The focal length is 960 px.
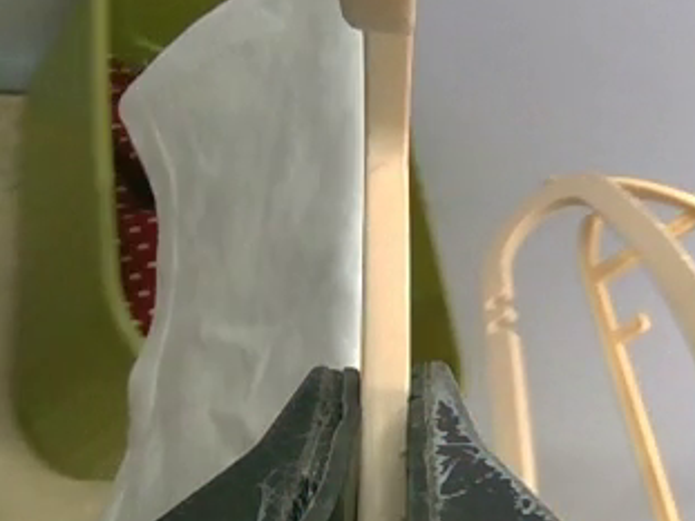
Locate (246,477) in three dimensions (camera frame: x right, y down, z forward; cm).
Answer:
(-1.0, 2.1, 9.7)

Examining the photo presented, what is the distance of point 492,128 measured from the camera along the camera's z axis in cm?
82.4

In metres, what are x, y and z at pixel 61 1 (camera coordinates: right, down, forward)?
(-0.214, -0.196, 0.738)

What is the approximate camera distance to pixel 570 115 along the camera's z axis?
77.3 centimetres

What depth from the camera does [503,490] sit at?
9.2 centimetres

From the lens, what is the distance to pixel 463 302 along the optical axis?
0.858 meters

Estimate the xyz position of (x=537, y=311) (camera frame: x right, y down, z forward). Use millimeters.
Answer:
(165, 44, 818)

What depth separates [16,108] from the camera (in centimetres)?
75.4

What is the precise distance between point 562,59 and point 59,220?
0.414 meters

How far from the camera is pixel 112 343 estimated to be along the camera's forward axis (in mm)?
525

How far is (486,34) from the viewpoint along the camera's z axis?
817mm

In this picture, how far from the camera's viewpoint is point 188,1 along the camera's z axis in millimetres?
759

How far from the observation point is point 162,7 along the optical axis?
2.494 feet
